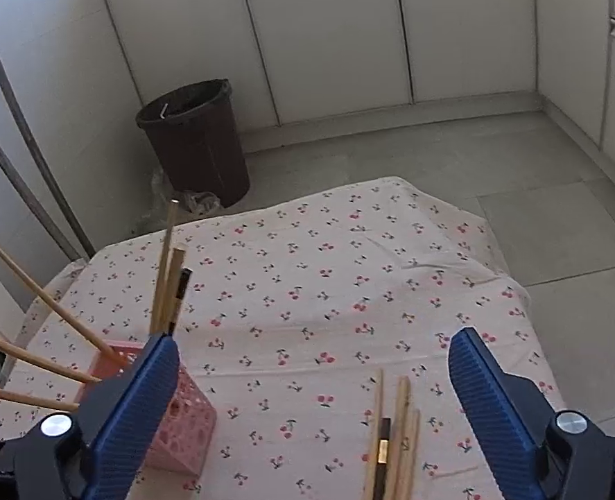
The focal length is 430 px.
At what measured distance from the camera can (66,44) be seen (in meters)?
0.83

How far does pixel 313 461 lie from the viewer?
31.8cm

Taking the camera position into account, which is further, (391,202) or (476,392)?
(391,202)

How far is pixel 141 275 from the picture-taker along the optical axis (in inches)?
21.58

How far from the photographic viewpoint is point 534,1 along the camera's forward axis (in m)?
0.94

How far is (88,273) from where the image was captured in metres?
0.59

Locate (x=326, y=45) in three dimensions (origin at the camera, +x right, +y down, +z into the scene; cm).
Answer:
(5.2, -56.4, 108.6)

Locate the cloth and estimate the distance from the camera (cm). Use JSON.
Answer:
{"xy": [323, 290], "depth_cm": 45.2}

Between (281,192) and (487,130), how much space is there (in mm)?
640

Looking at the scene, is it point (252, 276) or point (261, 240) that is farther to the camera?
point (261, 240)

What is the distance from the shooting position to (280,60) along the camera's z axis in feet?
3.67

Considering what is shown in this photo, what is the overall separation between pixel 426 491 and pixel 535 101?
49.57 inches

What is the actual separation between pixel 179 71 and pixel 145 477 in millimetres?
1114

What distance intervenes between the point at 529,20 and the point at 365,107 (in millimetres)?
571

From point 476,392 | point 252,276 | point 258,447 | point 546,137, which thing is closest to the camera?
point 476,392

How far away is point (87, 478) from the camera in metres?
0.06

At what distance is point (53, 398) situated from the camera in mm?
415

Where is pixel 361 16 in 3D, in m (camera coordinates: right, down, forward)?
(0.144, -0.626, 1.024)
